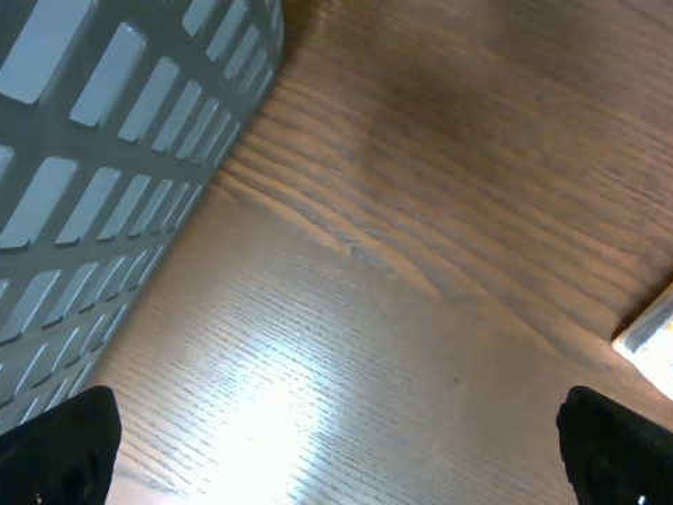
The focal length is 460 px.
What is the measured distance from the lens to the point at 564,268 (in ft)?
0.860

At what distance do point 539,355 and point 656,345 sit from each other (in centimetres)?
5.8

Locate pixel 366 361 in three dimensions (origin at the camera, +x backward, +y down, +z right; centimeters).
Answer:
(-27.3, 6.5, 1.8)

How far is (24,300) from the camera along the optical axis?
5.27 inches

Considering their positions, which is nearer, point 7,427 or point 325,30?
point 7,427

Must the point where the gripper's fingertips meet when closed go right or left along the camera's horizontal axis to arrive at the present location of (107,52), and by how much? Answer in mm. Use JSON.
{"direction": "left", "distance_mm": 52}

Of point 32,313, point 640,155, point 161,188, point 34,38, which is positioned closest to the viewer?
point 34,38

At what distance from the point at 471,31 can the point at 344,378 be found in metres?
0.217

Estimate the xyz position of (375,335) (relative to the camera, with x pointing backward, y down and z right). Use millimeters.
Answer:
(-272, 50, 23)

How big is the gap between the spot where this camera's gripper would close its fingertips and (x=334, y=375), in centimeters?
18.4

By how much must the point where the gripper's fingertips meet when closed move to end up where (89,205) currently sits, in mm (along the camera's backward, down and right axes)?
(-40, -48, -73)

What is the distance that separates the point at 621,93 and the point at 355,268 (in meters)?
0.181

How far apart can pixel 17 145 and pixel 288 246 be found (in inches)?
7.28

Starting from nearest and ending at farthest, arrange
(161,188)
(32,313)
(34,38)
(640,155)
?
(34,38)
(32,313)
(161,188)
(640,155)

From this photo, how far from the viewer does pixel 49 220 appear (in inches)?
4.76

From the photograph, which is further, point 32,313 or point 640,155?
point 640,155

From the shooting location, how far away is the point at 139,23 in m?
0.109

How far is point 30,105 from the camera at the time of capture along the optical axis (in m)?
0.092

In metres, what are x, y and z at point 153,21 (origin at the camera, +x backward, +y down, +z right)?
(-0.113, -0.058, -0.046)

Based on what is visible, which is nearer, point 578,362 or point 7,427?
point 7,427

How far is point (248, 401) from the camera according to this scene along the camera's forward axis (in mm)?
279

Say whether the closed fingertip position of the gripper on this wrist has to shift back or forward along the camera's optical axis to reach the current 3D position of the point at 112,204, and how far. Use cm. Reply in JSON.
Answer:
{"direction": "forward", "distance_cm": 5.3}

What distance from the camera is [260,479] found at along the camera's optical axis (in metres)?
0.280

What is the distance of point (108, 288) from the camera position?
19.5cm

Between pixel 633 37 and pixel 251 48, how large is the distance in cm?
21.8

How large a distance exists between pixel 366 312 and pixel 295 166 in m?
0.097

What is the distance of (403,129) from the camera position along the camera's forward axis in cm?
26.7
